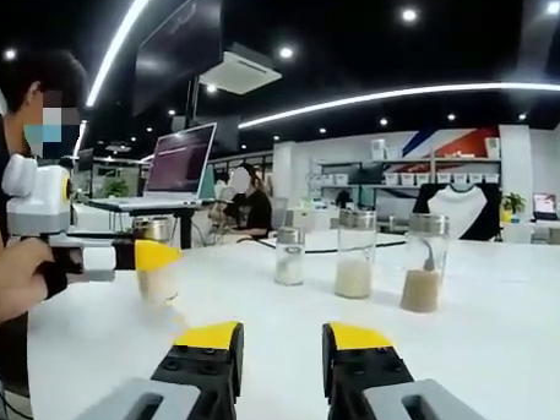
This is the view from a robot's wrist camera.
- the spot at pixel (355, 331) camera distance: 3.8 in
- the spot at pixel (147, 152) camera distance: 213.9 in
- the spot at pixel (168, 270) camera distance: 9.9 in
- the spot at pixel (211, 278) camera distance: 16.2 in
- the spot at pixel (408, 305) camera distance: 11.1 in
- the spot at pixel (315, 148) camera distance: 234.4 in
